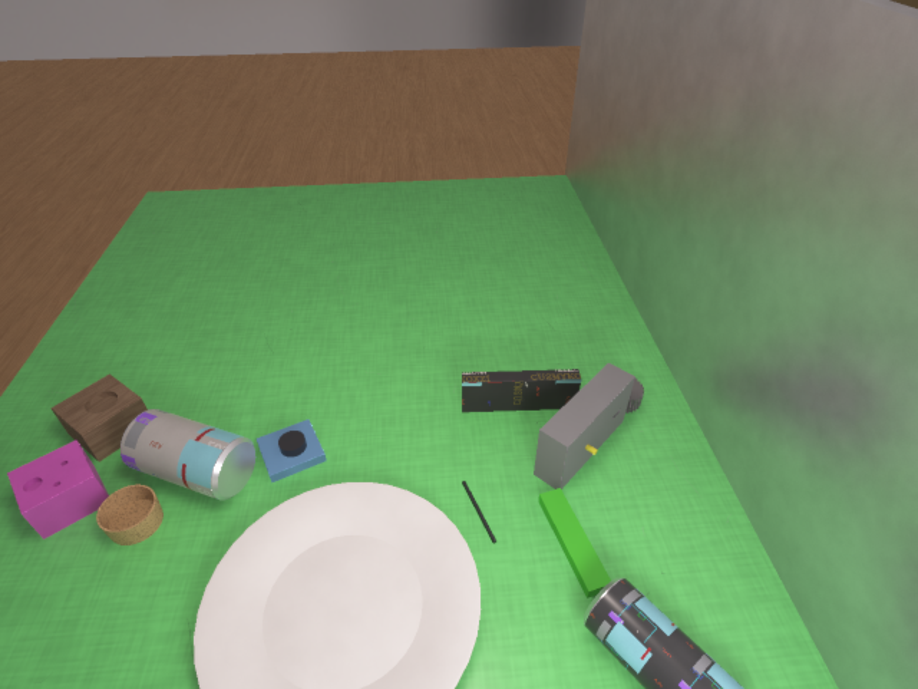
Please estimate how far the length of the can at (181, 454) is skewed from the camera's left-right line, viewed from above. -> 20°
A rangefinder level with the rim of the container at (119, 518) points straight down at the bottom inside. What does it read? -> 2.1 centimetres
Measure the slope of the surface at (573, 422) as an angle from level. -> 0°
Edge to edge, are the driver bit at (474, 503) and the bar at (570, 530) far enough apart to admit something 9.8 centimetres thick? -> No
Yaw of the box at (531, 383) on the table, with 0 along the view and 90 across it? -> 88°
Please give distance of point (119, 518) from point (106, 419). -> 11.3 centimetres
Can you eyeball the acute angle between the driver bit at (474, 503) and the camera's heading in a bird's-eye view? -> 23°
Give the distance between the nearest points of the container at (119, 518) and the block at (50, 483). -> 1.6 centimetres
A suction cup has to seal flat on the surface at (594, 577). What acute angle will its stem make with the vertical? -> 0°
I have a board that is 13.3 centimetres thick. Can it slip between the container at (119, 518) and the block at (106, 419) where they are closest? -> No
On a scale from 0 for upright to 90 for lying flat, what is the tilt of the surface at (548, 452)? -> 0°
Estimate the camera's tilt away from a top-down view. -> 49°
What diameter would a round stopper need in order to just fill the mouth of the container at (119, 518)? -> 5.0 centimetres
